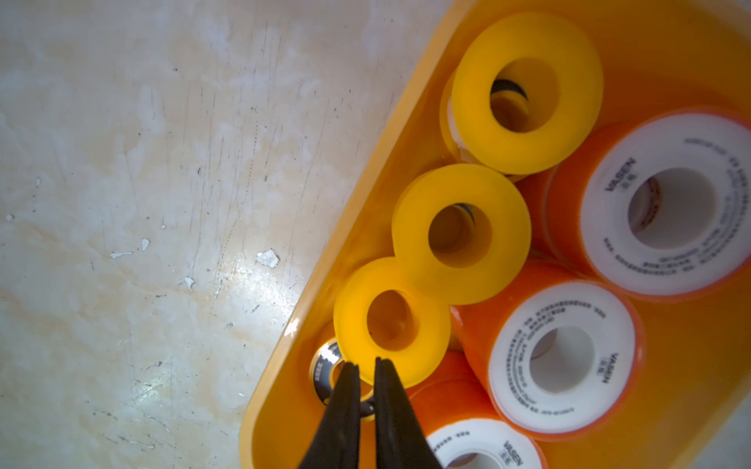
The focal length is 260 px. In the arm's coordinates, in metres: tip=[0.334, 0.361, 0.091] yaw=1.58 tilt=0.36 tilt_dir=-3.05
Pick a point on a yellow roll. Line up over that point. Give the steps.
Yellow roll: at (462, 271)
Going straight down, the gripper lands at: (371, 328)
Error right in the image ~ 0.041 m
Error up in the image ~ 0.029 m
Image right, in the arm's axes = (cos(yaw), sin(yaw)) = (cos(1.58), sin(1.58)) = (-0.009, 1.000)
Image up, in the arm's axes = (-sin(yaw), cos(yaw)) = (-1.000, -0.009)
Move = error right * image right + error up * image up = 0.041 * (-0.009, 1.000) + 0.029 * (-1.000, -0.009) = (-0.029, 0.041) m
Target = tip + move = (0.334, 0.361) + (-0.029, 0.041) = (0.305, 0.402) m
Distance to move = sqrt((-0.029)**2 + 0.041**2) = 0.050 m
Already lined up (within 0.02 m)? 0.050 >= 0.02, so no
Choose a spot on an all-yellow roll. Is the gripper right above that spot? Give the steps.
All-yellow roll: at (533, 49)
Going straight down, the gripper lands at: (371, 328)
Error right in the image ~ 0.065 m
Error up in the image ~ 0.115 m
Image right, in the arm's axes = (cos(yaw), sin(yaw)) = (cos(1.58), sin(1.58)) = (-0.009, 1.000)
Image up, in the arm's axes = (-sin(yaw), cos(yaw)) = (-1.000, -0.009)
Move = error right * image right + error up * image up = 0.065 * (-0.009, 1.000) + 0.115 * (-1.000, -0.009) = (-0.116, 0.064) m
Target = tip + move = (0.334, 0.361) + (-0.116, 0.064) = (0.218, 0.425) m
Distance to move = sqrt((-0.116)**2 + 0.064**2) = 0.132 m
Lined up (within 0.02 m)? 0.132 >= 0.02, so no
